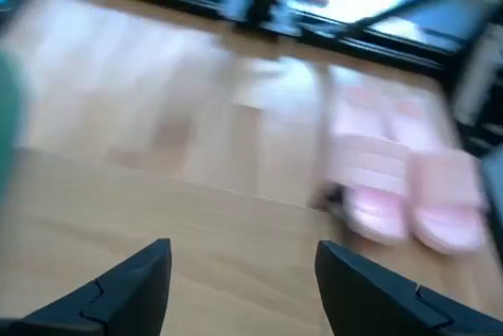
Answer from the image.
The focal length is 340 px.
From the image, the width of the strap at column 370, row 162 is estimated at 86 mm.
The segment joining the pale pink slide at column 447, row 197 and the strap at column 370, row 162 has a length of 101 mm.
